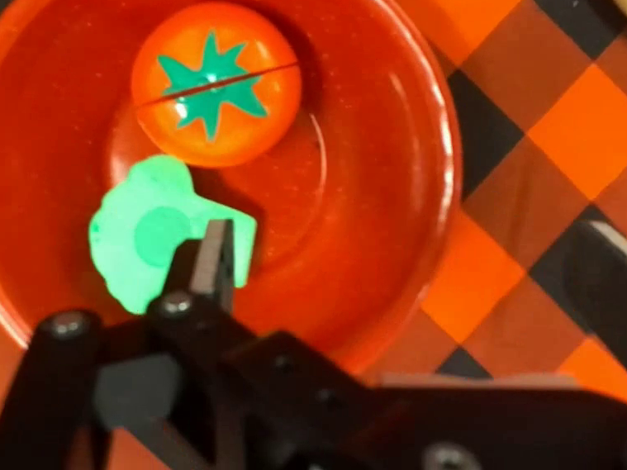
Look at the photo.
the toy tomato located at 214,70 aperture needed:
5.7 centimeters
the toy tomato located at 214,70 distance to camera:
20.1 centimeters
